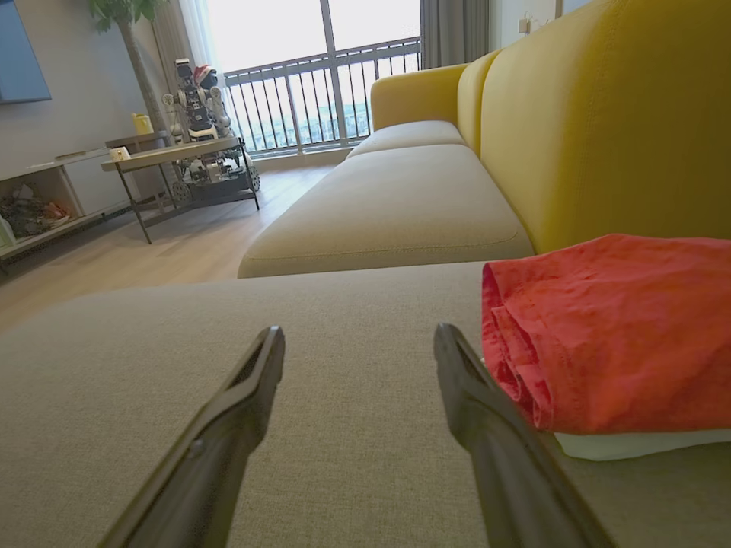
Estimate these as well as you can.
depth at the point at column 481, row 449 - 0.080 meters
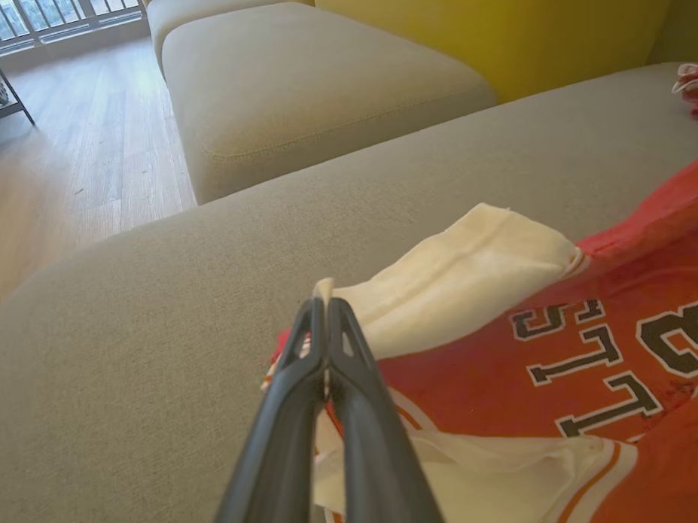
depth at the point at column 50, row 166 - 1.351 meters
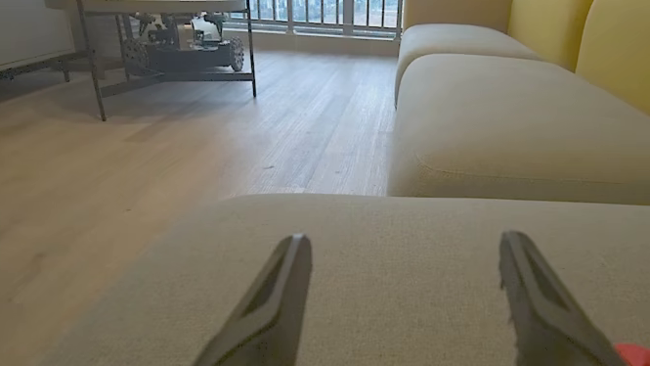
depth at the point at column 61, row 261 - 1.183 meters
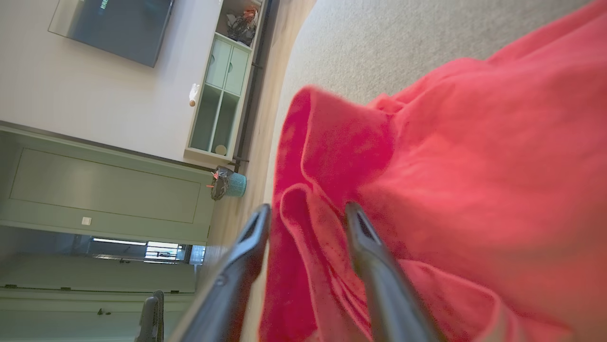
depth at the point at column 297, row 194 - 0.130 meters
